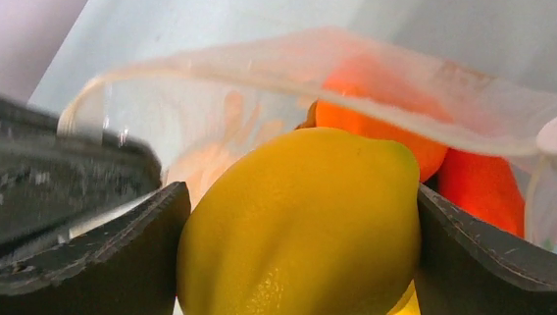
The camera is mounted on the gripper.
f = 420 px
### Please identify which of the point at (65, 31) and the point at (511, 18) is nearest the camera.
Should be the point at (511, 18).

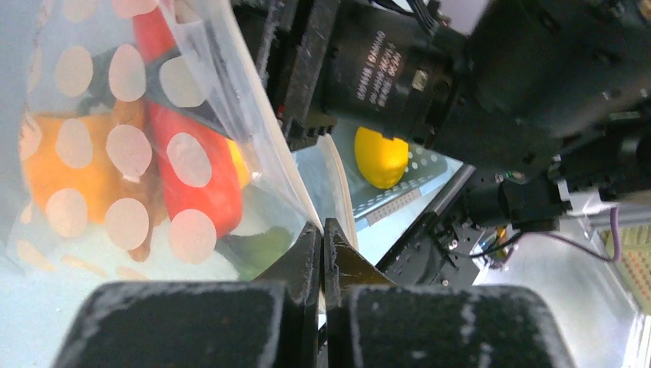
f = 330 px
### Please identify which of the point at (578, 202) and the point at (53, 283) is nearest the camera.
Should be the point at (53, 283).

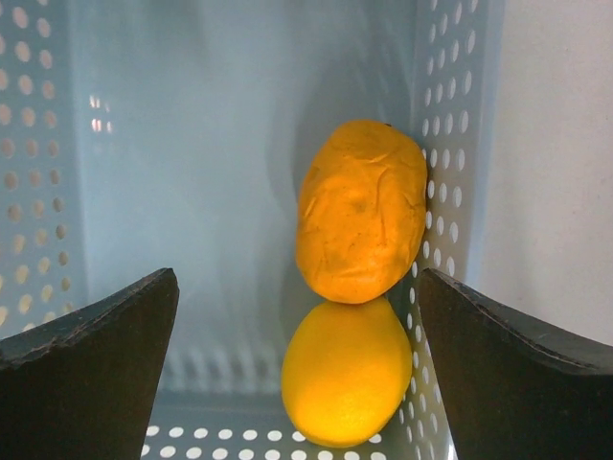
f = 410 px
### Please identify which of the point at (563, 300) and the point at (462, 55) is nearest the camera.
Should be the point at (462, 55).

